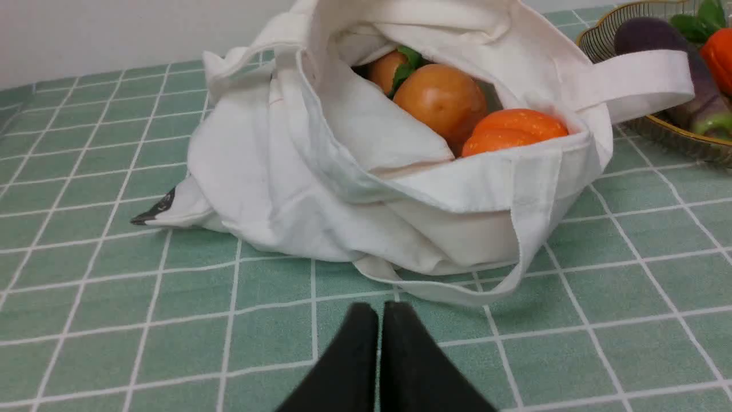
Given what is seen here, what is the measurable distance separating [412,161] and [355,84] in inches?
2.90

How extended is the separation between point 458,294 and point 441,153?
0.082 meters

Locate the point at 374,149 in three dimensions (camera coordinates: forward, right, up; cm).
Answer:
(30.0, 0.3, 3.7)

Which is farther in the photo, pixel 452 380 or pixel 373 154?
pixel 373 154

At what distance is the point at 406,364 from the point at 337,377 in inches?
0.48

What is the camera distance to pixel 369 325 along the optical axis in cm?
10.1

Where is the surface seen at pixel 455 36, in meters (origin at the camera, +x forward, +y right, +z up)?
(0.336, 0.056, 0.114)

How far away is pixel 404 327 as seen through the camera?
0.333 ft

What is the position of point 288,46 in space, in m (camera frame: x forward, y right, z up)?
(0.270, -0.042, 0.087)

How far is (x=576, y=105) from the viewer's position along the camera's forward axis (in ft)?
1.006

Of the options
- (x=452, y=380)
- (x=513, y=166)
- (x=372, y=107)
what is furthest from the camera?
(x=372, y=107)

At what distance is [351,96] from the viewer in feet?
1.062

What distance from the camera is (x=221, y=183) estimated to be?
1.005ft

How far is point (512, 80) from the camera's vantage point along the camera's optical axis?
0.330 m

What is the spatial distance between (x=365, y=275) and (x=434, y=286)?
5.9 cm

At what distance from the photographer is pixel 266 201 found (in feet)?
0.972

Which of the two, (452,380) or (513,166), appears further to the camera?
(513,166)

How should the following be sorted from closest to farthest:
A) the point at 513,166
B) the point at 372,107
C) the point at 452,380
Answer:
the point at 452,380 → the point at 513,166 → the point at 372,107

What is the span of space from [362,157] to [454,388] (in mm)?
222

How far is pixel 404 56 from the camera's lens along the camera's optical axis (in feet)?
1.216

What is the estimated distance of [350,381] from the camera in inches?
3.20

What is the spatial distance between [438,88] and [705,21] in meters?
0.320
